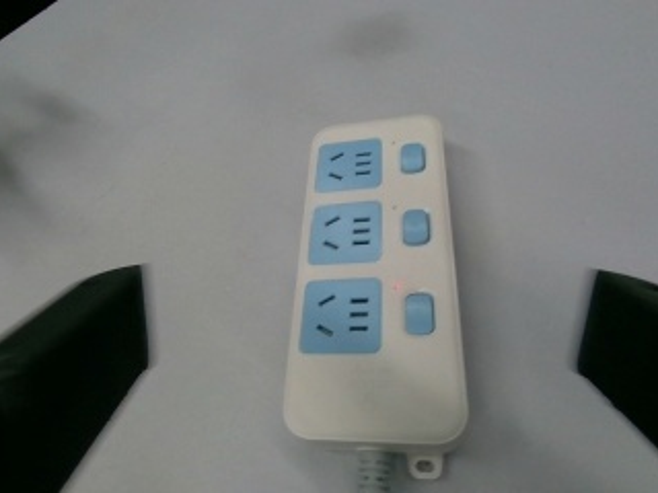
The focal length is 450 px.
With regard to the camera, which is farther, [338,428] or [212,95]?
[212,95]

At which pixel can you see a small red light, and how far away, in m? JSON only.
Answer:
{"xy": [399, 284], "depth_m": 0.192}

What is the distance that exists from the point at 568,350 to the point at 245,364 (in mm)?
147

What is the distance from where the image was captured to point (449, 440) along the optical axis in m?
0.158

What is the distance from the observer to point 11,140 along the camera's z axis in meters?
0.386

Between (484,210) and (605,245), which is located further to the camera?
(484,210)

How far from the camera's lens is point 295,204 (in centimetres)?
26.7

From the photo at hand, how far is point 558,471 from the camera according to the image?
6.67 inches

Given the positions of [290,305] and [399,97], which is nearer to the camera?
[290,305]

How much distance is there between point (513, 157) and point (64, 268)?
0.284 meters

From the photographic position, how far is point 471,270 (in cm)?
22.1

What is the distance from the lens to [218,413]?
0.212 metres

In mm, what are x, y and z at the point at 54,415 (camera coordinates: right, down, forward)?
(-38, 24, 61)

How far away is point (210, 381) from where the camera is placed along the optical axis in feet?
0.727

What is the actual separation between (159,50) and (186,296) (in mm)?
265

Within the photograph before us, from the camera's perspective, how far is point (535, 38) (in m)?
0.291

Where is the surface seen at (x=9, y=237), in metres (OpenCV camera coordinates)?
(-0.233, -0.007, 0.317)

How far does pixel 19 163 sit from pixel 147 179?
0.141 meters
